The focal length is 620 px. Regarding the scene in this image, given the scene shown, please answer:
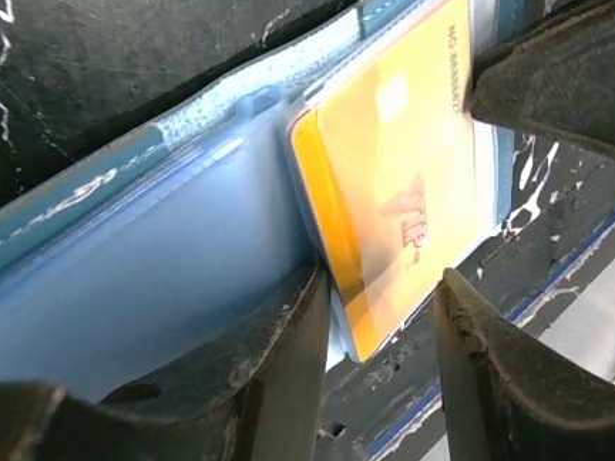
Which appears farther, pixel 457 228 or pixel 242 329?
pixel 457 228

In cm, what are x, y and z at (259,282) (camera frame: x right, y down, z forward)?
(-1.0, 1.1, 13.5)

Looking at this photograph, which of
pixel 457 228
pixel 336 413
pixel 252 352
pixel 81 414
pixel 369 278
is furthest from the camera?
pixel 336 413

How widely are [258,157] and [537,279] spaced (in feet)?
0.745

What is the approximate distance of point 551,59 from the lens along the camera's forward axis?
13.0cm

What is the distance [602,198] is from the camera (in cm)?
31.2

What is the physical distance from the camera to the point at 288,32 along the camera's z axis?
0.110 m

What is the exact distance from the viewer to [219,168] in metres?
0.112

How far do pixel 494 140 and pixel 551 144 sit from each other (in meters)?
0.066

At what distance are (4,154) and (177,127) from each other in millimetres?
25

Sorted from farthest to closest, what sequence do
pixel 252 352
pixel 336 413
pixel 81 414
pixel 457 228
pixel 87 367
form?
pixel 336 413, pixel 457 228, pixel 87 367, pixel 252 352, pixel 81 414

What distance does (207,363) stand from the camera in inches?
3.46

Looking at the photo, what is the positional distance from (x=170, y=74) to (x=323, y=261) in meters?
0.059

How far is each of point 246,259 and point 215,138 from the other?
0.029 m

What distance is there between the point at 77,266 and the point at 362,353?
8.8 centimetres

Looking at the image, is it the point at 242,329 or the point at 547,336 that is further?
the point at 547,336

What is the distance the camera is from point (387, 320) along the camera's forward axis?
0.170 meters

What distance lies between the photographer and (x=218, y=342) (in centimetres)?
9.7

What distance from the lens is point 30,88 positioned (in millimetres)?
87

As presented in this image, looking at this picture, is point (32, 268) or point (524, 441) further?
point (32, 268)

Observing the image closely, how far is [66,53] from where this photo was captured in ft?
0.286

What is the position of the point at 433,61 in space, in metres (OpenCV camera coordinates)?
(0.028, -0.038, 0.134)

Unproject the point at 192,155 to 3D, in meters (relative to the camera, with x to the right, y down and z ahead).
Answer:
(-0.019, -0.013, 0.107)
